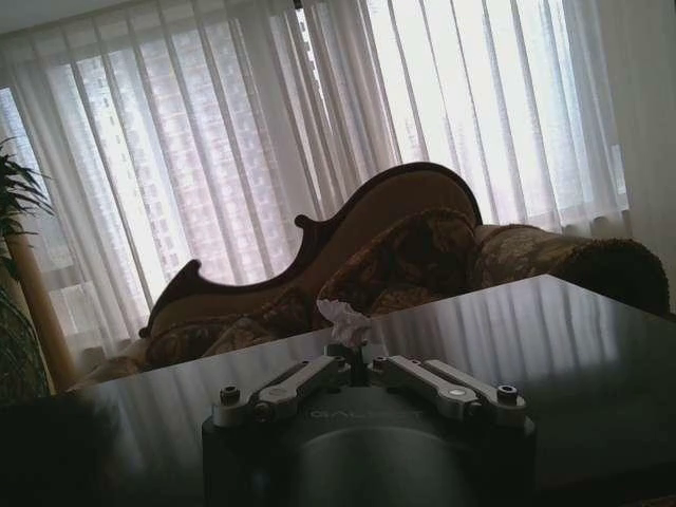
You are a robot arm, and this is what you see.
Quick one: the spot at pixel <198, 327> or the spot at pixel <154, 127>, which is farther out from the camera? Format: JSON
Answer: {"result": "spot at pixel <154, 127>"}
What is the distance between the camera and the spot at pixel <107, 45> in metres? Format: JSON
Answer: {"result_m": 2.35}
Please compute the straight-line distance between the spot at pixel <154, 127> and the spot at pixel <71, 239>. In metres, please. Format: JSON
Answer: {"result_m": 0.87}
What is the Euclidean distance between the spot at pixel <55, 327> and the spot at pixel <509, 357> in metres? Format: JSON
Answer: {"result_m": 2.81}
